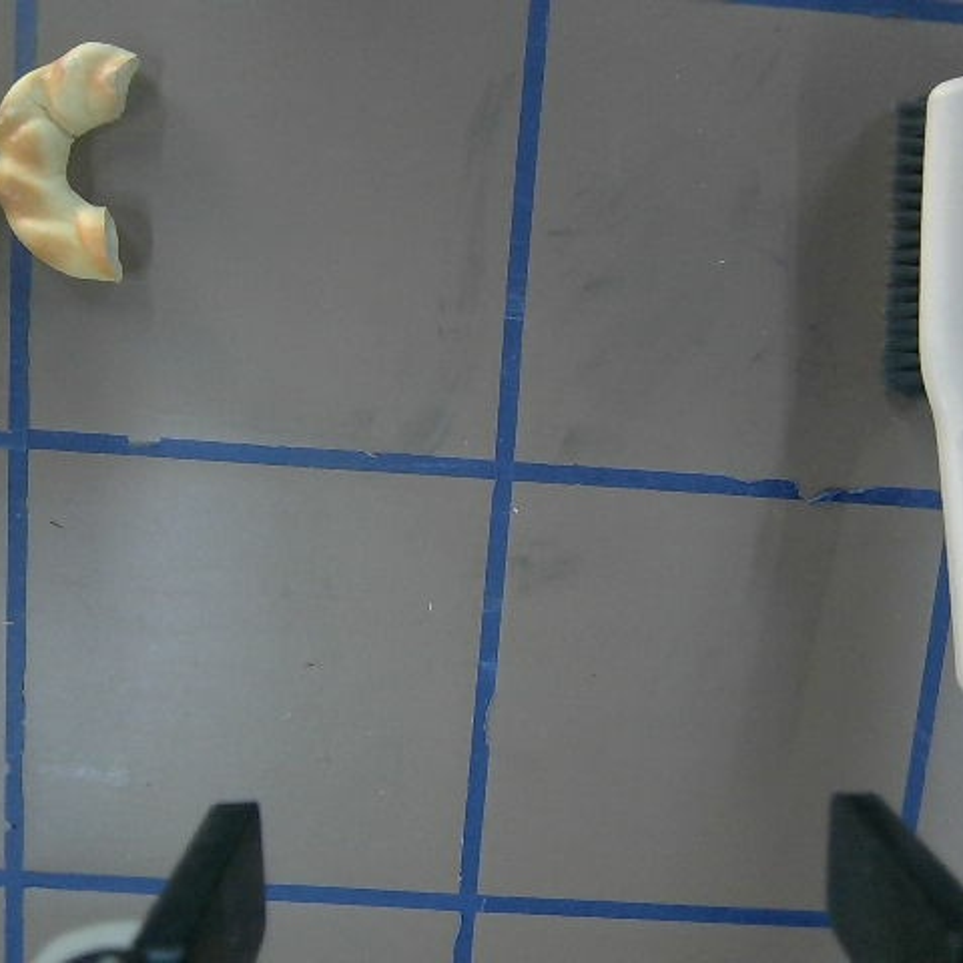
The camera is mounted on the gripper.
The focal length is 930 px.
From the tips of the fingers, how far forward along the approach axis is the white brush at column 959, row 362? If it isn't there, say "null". 10.5 inches
